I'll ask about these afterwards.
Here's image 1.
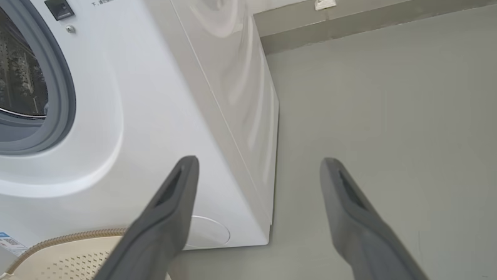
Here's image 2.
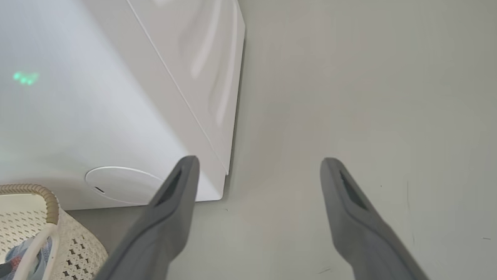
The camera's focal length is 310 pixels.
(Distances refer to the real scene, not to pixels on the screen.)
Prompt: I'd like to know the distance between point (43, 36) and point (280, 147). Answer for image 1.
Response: Approx. 0.510 m.

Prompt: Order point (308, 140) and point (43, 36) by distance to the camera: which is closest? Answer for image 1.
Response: Point (43, 36).

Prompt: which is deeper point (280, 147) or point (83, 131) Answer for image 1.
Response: Point (280, 147).

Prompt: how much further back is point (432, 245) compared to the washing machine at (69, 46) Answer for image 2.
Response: Approx. 0.119 m.

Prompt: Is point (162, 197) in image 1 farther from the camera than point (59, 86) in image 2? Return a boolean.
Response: False

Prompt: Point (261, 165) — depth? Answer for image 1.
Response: Approx. 0.557 m.

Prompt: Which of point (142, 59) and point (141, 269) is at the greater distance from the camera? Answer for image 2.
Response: Point (142, 59).

